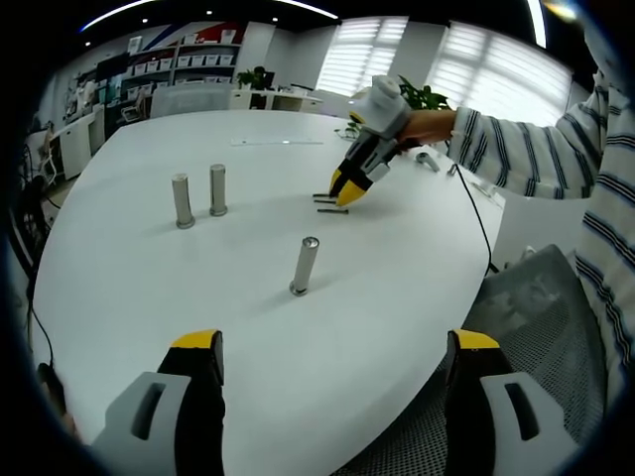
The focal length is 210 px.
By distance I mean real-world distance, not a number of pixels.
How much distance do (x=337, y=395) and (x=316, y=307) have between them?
8.5 cm

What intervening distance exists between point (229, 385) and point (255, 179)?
1.028ft

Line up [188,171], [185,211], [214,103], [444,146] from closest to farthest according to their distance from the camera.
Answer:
[185,211], [188,171], [214,103], [444,146]

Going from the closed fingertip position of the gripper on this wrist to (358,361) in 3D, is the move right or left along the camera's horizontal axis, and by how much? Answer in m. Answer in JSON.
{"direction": "right", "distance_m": 0.020}

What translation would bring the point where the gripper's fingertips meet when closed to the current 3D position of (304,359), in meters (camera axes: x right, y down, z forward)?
(-0.026, 0.037, 0.036)

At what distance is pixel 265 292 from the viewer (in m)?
0.189

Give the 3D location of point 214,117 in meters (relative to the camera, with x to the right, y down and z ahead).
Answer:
(-0.475, -0.510, 0.651)

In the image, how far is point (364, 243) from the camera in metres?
0.287

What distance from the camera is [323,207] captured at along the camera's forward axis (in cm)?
32.8

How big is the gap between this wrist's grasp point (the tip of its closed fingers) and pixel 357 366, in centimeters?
6.7

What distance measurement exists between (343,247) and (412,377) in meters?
0.175

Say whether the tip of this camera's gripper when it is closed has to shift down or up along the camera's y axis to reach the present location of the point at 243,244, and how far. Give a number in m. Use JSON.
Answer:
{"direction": "up", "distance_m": 0.056}

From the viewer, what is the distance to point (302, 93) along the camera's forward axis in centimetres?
307.0

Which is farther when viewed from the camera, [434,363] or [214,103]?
[214,103]

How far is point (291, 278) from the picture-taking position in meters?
0.211

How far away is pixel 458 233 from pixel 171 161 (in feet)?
2.136

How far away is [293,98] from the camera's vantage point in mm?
2868

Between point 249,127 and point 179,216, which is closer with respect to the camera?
point 179,216

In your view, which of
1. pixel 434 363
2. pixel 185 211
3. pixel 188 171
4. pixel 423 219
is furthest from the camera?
pixel 423 219

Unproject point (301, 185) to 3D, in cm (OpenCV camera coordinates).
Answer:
(-5.3, -10.0, 36.3)

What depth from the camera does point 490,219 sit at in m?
0.634

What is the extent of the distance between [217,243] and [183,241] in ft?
0.146

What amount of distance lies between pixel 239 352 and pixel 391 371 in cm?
13.2

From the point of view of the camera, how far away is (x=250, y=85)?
2438mm

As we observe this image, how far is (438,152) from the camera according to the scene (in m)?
1.559

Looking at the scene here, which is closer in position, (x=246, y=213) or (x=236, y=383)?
(x=236, y=383)

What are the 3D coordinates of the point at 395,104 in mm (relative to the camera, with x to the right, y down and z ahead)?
(81, -174, 216)
